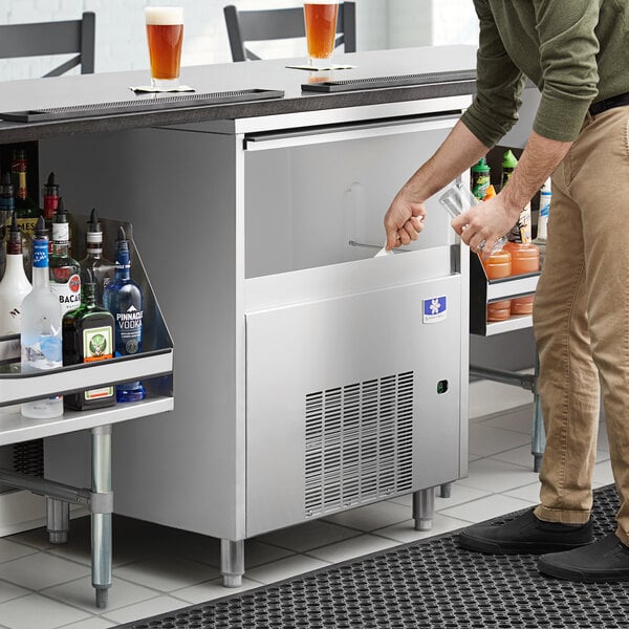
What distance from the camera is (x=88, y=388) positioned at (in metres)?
3.55

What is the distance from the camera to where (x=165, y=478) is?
4.08 metres

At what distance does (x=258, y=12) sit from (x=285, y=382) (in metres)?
2.50

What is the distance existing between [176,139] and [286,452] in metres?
0.65

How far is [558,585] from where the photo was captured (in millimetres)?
3975

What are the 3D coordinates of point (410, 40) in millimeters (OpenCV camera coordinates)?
(478, -1367, 10235)

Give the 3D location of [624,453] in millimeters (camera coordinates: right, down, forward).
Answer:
(590, 265, 3909)

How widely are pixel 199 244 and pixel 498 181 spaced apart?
1526mm

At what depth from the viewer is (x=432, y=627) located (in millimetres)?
3693

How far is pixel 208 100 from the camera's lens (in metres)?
3.69

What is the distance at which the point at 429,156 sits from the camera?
14.2 ft

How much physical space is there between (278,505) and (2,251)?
787mm

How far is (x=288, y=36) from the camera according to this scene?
21.0ft

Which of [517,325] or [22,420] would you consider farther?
[517,325]

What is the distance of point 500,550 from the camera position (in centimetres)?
423

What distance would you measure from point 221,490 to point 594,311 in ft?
2.59

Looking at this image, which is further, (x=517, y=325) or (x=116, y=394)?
(x=517, y=325)

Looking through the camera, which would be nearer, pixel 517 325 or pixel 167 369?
pixel 167 369

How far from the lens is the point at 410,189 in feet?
13.5

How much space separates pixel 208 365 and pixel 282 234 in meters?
0.33

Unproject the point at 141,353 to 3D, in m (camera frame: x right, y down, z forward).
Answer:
(-0.31, 0.07, 3.65)
